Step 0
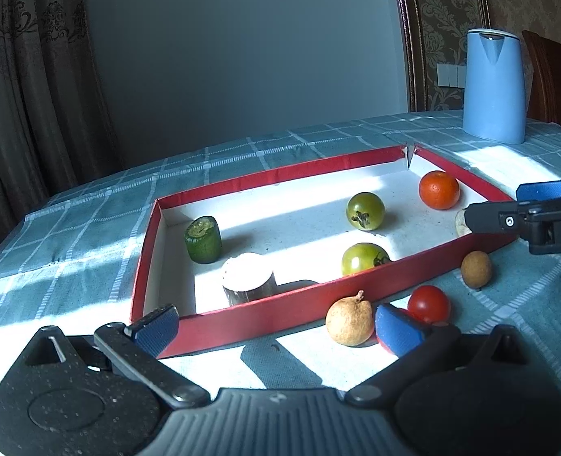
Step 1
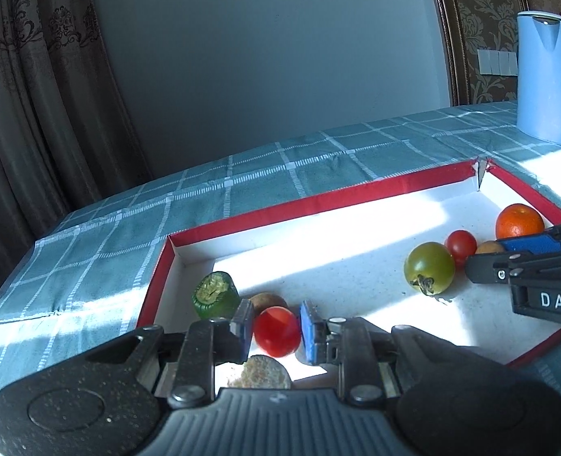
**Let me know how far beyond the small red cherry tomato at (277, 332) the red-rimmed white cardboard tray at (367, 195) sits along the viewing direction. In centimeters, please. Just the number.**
11

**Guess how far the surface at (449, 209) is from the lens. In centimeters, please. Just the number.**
25

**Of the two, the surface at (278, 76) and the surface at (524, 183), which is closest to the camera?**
surface at (524, 183)

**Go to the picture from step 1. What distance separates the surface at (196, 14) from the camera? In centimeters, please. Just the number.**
86

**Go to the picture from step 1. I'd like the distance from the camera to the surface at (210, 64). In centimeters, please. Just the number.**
97

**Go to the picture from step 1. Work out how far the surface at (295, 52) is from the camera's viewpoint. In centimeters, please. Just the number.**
92

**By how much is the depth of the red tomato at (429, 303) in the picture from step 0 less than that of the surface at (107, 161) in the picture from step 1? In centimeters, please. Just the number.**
83

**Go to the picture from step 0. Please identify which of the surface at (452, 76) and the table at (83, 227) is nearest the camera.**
table at (83, 227)

